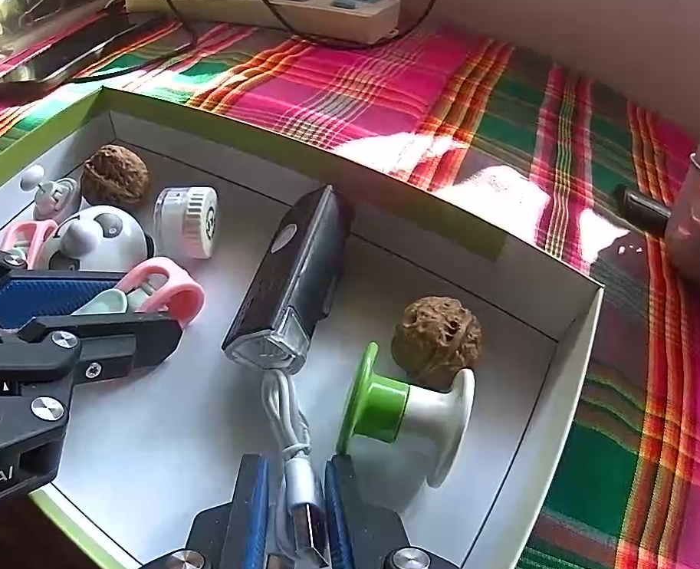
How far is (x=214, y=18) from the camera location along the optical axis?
0.360 m

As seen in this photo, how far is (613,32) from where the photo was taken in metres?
0.335

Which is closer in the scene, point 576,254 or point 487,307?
point 487,307

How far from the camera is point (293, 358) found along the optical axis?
0.440 ft

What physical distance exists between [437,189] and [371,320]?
0.089 meters

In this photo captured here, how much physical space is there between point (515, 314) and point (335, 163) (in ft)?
0.285

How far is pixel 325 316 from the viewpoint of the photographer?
16.3 centimetres

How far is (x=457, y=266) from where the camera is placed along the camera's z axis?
0.173m

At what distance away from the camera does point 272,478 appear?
0.414 feet

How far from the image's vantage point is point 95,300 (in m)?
0.134

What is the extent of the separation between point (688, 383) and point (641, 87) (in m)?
0.321

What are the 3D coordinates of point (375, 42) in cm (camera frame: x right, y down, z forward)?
(2.5, -19.3, 34.1)

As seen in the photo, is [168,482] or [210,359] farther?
[210,359]

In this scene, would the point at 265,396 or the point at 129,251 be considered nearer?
the point at 265,396

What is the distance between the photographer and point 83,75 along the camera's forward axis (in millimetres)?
289

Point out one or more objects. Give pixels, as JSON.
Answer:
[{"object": "white cable", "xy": [291, 444]}]

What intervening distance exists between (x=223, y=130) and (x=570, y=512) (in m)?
0.195

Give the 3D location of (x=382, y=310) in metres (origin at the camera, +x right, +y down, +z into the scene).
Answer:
(0.012, 0.009, 0.169)
